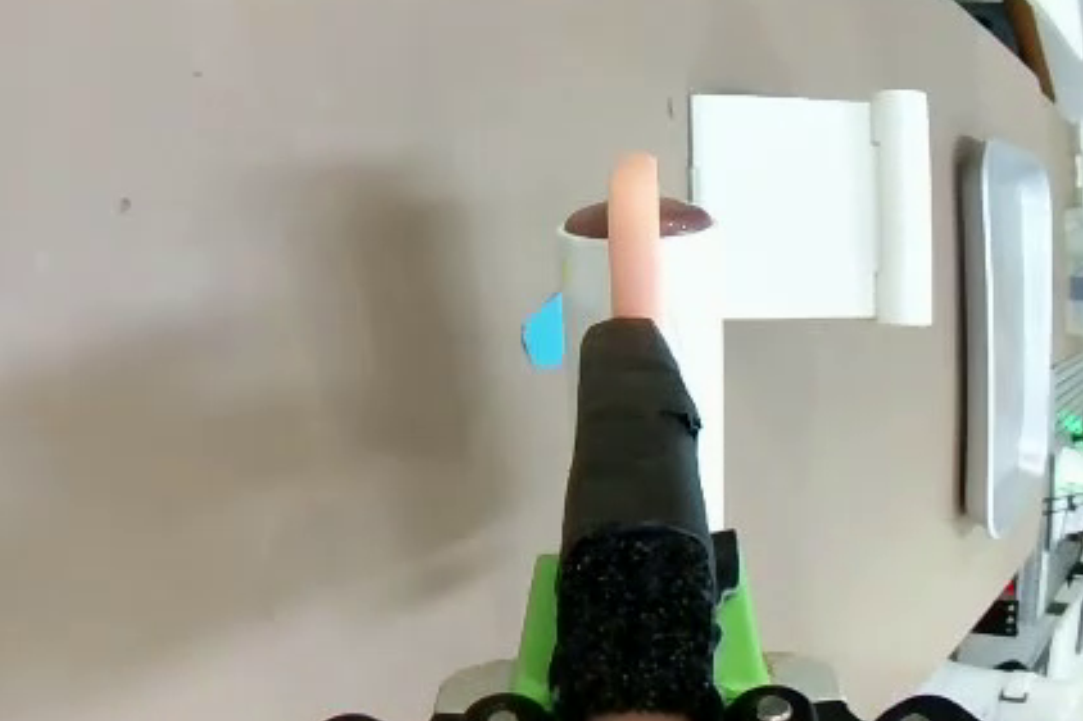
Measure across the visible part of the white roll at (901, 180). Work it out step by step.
Actual span ~ 10.7 cm
Edges: (899, 90), (905, 324)
Span in pixels = sqrt((905 - 899)**2 + (324 - 90)**2) = 234 px
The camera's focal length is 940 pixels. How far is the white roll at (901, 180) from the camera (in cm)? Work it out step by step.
Distance = focal length * actual span / span in pixels = 940 * 10.7 / 234 = 43.0 cm
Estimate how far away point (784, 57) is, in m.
0.496
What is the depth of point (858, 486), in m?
0.576
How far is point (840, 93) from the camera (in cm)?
55.6
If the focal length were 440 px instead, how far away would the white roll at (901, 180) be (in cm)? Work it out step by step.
Distance = focal length * actual span / span in pixels = 440 * 10.7 / 234 = 20.1 cm
